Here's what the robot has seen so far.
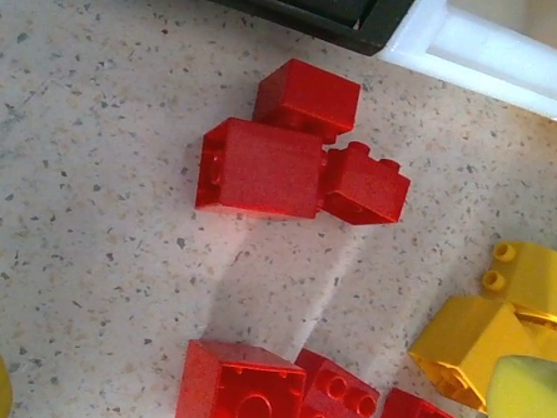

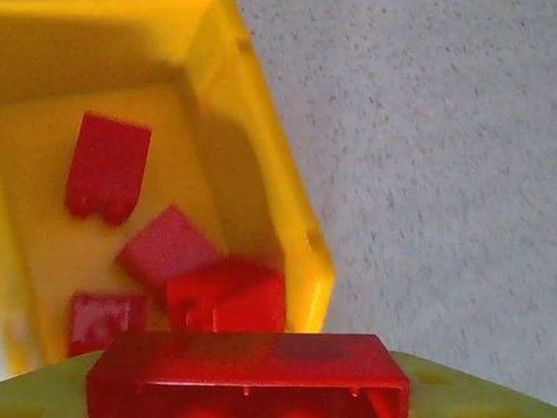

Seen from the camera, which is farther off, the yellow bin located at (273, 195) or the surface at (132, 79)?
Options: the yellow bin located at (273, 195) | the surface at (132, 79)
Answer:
the surface at (132, 79)
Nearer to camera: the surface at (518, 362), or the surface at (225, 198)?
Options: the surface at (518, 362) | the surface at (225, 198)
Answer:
the surface at (225, 198)
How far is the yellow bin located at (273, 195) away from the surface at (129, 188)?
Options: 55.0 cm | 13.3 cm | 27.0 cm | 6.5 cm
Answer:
6.5 cm
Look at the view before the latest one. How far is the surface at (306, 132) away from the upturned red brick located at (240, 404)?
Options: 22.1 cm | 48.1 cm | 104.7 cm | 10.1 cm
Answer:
10.1 cm
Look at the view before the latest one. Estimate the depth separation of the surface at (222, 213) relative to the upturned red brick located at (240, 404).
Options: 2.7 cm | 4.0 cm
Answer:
4.0 cm
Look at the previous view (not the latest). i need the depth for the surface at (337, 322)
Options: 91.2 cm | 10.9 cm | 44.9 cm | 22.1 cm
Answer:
22.1 cm
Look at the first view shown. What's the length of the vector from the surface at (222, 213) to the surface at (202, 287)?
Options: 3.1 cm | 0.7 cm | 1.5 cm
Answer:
3.1 cm
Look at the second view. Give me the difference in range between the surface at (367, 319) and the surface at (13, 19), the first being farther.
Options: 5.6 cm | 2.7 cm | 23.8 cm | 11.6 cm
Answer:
11.6 cm
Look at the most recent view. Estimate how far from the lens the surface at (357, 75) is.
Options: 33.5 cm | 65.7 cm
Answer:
33.5 cm
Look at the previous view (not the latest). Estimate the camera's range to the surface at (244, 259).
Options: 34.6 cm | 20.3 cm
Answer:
20.3 cm
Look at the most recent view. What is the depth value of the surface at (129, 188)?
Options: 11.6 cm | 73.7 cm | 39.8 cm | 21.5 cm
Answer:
21.5 cm
